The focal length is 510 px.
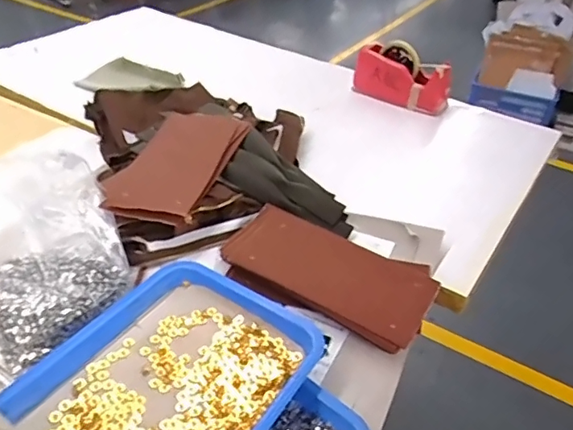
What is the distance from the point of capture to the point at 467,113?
1040 mm

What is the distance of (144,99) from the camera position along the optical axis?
3.131 ft

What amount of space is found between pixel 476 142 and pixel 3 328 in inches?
35.42

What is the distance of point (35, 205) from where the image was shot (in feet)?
1.922

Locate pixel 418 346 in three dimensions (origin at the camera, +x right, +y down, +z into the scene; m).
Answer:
(0.370, 0.371, 1.416)

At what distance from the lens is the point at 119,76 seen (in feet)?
3.528

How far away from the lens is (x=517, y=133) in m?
0.976

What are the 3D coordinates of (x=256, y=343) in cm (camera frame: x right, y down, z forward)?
(-3.3, 14.0, 56.1)

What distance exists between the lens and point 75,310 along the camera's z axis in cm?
57.8

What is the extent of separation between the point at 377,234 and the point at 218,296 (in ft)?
0.833

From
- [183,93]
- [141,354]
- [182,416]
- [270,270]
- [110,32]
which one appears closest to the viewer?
[182,416]

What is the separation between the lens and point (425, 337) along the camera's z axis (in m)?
1.410

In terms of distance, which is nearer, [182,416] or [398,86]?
[182,416]

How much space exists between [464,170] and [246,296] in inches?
28.11

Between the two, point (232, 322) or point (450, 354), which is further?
point (450, 354)

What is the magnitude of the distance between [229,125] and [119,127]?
196 millimetres

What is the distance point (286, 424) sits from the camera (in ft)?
1.696

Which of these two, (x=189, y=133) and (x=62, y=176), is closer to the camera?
(x=62, y=176)

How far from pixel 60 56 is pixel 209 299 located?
2.746 ft

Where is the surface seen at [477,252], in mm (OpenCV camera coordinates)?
(480, 94, 1254)

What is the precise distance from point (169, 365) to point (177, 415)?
57mm

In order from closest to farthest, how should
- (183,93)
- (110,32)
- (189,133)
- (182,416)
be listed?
1. (182,416)
2. (189,133)
3. (183,93)
4. (110,32)

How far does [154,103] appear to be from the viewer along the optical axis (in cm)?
97.1
